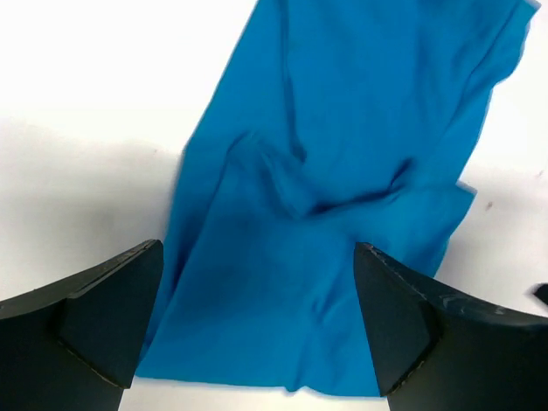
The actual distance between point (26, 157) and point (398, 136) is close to 0.260 m.
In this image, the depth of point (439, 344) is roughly 0.074 m.
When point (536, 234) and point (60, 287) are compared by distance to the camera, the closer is point (60, 287).
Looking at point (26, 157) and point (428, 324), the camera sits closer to point (428, 324).
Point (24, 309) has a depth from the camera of 0.073 m.
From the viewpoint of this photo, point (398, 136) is 0.277 m away.
